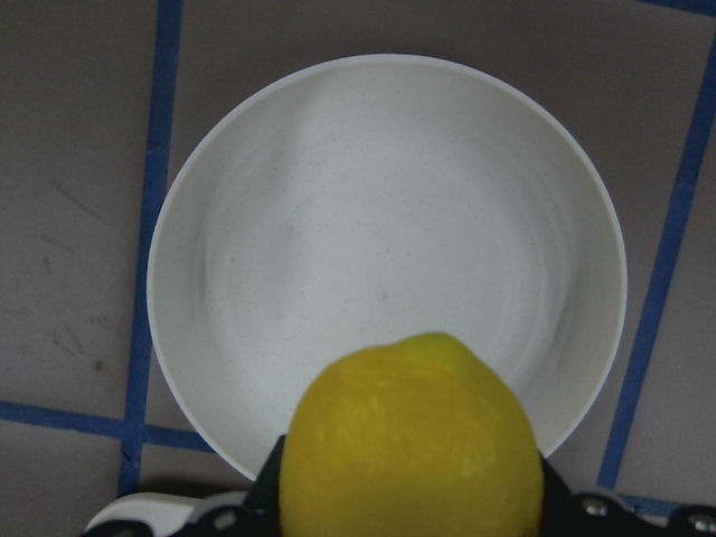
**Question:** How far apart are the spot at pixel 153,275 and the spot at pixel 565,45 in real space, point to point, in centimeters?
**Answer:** 19.7 cm

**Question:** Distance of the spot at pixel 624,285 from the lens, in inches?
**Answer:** 8.5 in

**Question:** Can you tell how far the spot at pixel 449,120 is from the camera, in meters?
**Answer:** 0.218 m

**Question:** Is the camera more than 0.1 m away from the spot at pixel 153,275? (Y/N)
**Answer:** Y

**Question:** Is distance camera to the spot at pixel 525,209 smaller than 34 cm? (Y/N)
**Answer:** Y

